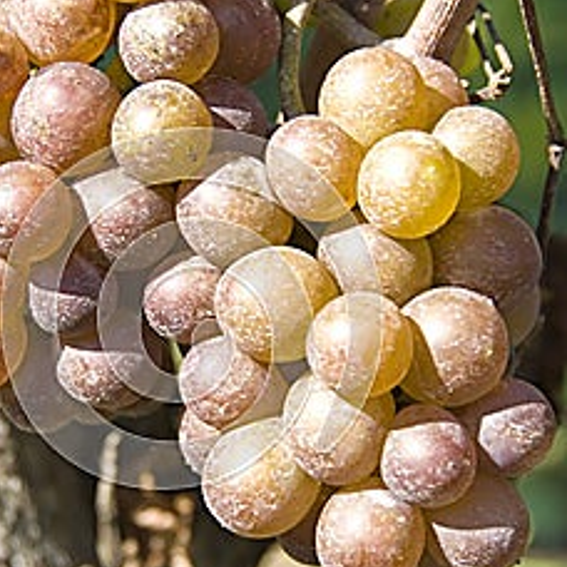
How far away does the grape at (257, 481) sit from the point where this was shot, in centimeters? 28.6 centimeters.
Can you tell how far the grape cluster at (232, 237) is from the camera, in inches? 11.2 inches.
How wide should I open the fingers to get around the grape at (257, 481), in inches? 0.6 inches.
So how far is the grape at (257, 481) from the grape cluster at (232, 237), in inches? 1.3 inches.
